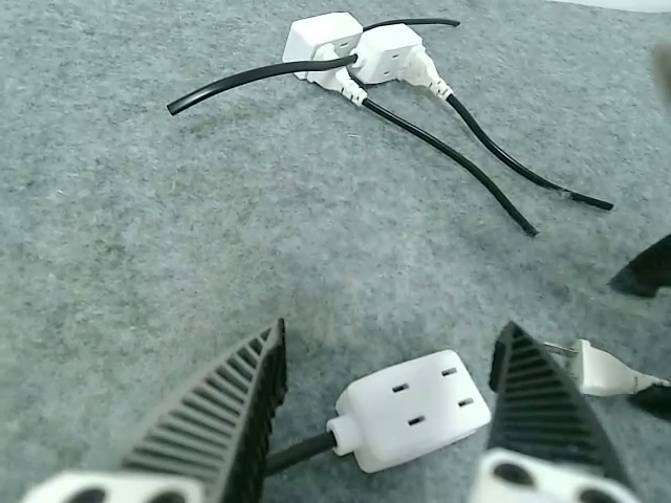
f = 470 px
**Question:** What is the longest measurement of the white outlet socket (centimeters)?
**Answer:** 5.6 centimetres

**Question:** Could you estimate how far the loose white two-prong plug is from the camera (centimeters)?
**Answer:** 21.0 centimetres

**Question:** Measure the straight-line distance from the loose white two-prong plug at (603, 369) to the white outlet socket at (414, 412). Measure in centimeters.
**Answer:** 10.2 centimetres

